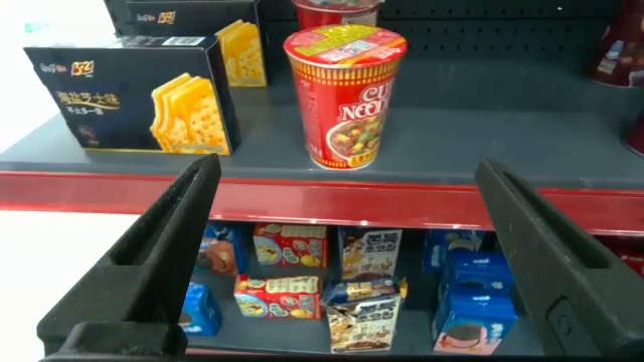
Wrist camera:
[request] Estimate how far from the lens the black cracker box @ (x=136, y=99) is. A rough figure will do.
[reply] 27 cm
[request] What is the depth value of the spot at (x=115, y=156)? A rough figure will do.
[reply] 30 cm
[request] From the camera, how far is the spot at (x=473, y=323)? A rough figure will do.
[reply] 48 cm
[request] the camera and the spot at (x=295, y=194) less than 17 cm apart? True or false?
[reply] false
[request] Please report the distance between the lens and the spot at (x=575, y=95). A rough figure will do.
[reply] 39 cm
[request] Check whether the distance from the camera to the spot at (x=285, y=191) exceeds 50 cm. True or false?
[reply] false
